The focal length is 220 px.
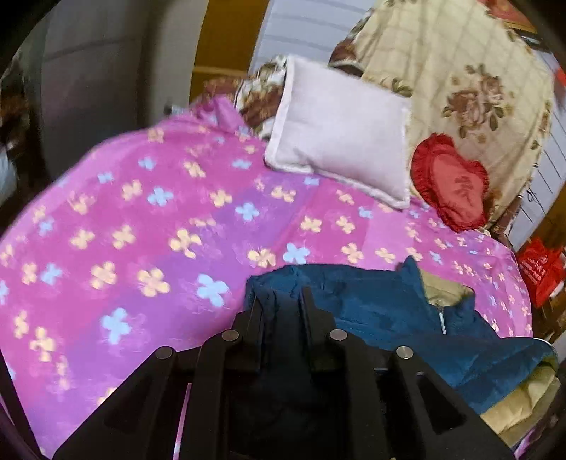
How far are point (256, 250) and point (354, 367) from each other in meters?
0.238

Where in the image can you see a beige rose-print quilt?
(460, 71)

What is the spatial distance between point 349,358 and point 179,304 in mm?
199

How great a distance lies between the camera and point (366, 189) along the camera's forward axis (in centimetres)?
50.5

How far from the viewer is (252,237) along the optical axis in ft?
0.993

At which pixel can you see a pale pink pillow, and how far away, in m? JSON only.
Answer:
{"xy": [339, 130], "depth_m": 0.462}

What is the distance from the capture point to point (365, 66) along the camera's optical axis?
48.6 centimetres

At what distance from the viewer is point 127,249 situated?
23.1cm

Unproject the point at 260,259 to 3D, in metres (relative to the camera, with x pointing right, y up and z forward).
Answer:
(-0.030, -0.028, 0.281)

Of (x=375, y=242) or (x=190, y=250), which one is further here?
(x=375, y=242)

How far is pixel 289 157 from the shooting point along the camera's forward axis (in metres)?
0.457

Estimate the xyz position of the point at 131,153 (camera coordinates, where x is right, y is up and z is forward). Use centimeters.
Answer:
(-29.8, 16.5, 33.0)

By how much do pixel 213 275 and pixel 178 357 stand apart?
7.03 inches

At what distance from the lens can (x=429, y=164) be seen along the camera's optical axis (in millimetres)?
630

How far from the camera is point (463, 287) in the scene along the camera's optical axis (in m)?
0.304

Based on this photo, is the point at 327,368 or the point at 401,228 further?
the point at 401,228

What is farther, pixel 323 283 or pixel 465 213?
pixel 465 213

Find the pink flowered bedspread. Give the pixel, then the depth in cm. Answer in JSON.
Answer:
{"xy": [141, 226], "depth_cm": 25.9}

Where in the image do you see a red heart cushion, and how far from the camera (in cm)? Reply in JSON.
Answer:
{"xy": [449, 180], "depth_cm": 60.9}

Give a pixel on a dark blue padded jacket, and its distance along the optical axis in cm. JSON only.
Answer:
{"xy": [382, 304], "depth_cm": 23.0}

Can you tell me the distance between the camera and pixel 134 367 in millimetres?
146

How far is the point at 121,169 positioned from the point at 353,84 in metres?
0.615
